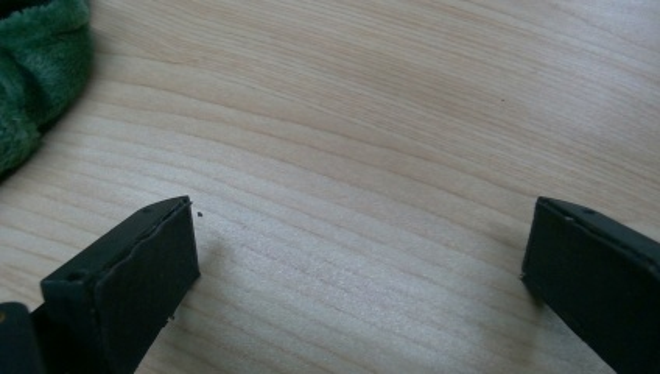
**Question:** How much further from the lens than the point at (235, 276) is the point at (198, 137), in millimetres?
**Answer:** The depth of the point at (198, 137) minus the depth of the point at (235, 276) comes out to 22mm.

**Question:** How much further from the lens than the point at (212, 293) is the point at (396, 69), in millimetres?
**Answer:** The depth of the point at (396, 69) minus the depth of the point at (212, 293) comes out to 39mm.

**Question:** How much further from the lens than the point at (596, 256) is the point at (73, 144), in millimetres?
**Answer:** The depth of the point at (73, 144) minus the depth of the point at (596, 256) comes out to 50mm.

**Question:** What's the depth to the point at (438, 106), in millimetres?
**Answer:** The depth at the point at (438, 106) is 122mm.

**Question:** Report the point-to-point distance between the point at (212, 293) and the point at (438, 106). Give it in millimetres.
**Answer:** Measured point to point, the point at (212, 293) and the point at (438, 106) are 96mm apart.

